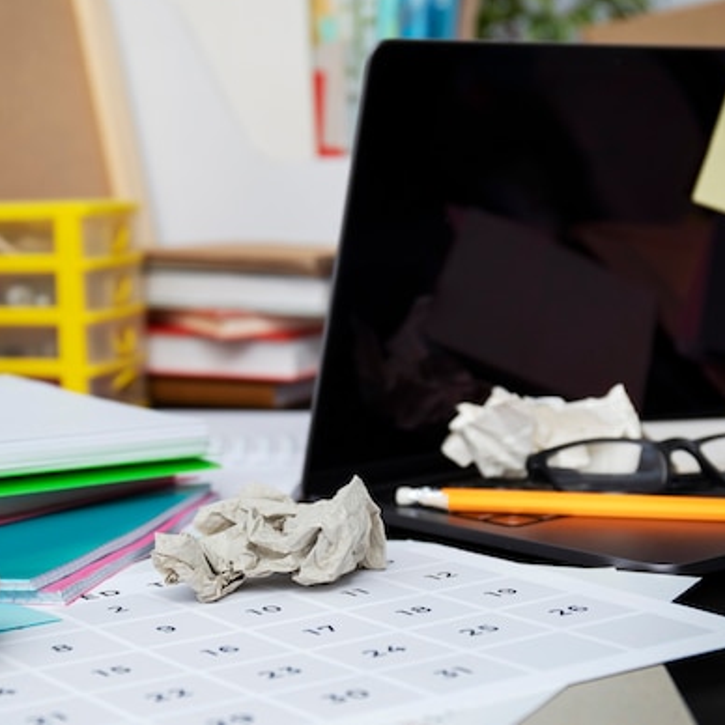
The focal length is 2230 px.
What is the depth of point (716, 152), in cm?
104.5
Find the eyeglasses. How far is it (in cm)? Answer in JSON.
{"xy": [679, 464], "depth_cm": 93.6}
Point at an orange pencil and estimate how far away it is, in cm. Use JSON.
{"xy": [634, 507], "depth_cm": 87.1}
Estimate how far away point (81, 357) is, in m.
1.21
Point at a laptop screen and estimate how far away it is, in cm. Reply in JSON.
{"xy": [535, 243], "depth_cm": 99.3}
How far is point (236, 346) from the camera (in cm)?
128.3
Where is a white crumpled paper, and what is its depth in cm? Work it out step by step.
Pixel: (273, 540)
Edges: (154, 557), (382, 525)
Size in the image = √((382 - 154)² + (557 - 525)²) = 230 px
Actual size ≈ 8.1 cm
Distance from the camera = focal length × actual size / size in the image = 2230 × 8.1 / 230 = 78.5 cm
